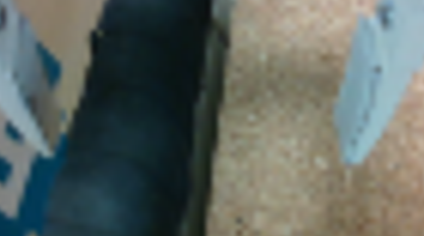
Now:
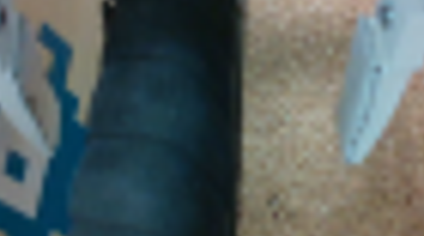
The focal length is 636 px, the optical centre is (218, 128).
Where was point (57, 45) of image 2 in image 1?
[50, 63]
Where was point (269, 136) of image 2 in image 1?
[241, 159]
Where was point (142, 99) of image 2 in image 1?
[115, 122]
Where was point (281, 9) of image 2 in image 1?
[263, 40]
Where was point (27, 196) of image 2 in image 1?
[9, 198]
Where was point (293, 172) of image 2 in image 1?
[261, 194]
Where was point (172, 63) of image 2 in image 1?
[144, 92]
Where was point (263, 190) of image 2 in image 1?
[231, 210]
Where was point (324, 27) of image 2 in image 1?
[300, 61]
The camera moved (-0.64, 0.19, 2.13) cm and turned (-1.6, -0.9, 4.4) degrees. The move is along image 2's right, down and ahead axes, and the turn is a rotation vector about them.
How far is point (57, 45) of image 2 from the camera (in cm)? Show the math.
Same point in image 1: (50, 63)
Lens distortion: small
Corrected for the turn = (50, 63) rotated by (1.6, 0.9, -4.4) degrees = (55, 58)
Shift in y = 58 - 45 = 13 px
Pixels from centre = 58 - 128 = -70 px
Depth = (focal length * move down - pixels from centre * move ahead) / shift = (636 * 0.19 - (-70) * 2.13) / 13 = (120.84 - (-149.1)) / 13 = 269.94 / 13 = 20.8 cm
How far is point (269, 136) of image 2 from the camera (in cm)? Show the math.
Same point in image 1: (241, 159)
Lens distortion: small
Corrected for the turn = (241, 159) rotated by (1.6, 0.9, -4.4) degrees = (253, 139)
Shift in x = 253 - 269 = -16 px
Pixels from centre = 253 - 218 = 35 px
Depth = (focal length * move right - pixels from centre * move ahead) / shift = (636 * (-0.64) - 35 * 2.13) / (-16) = (-407.04 - 74.55) / (-16) = -481.59 / (-16) = 30.1 cm
